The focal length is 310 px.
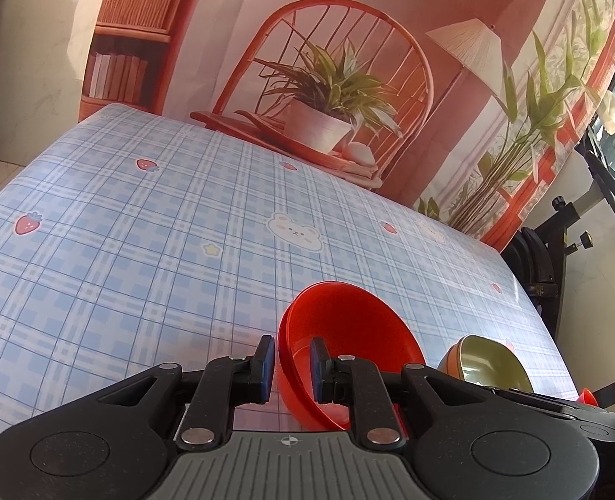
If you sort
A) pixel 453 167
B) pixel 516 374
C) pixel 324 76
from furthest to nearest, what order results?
pixel 453 167, pixel 324 76, pixel 516 374

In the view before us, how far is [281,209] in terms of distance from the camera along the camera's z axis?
38.2 centimetres

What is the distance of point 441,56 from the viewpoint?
0.54 meters

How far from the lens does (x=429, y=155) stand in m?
0.71

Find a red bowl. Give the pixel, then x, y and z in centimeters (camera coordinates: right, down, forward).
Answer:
(347, 321), at (2.9, 5.2, 22.4)

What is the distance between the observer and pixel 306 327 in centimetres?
21.0

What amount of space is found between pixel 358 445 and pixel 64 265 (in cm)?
23.8

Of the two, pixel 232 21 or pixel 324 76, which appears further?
pixel 324 76

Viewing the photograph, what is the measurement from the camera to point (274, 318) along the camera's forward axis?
0.837 ft

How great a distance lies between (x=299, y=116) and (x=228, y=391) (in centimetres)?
63.3

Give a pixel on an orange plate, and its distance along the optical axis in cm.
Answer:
[448, 356], 26.8 cm

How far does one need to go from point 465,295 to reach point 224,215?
37.5 centimetres

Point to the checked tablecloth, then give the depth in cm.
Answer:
(148,245), 24.7 cm

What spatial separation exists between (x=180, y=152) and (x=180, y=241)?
174mm

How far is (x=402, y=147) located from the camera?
0.70 meters

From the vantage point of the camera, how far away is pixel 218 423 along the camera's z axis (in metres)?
0.06

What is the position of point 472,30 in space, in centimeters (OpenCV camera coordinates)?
(36.4, -48.0, 48.9)

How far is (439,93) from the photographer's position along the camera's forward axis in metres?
0.60

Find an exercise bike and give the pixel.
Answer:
(568,245)

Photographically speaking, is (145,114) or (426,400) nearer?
(426,400)

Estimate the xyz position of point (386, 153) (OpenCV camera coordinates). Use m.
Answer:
(0.187, -0.228, 0.707)
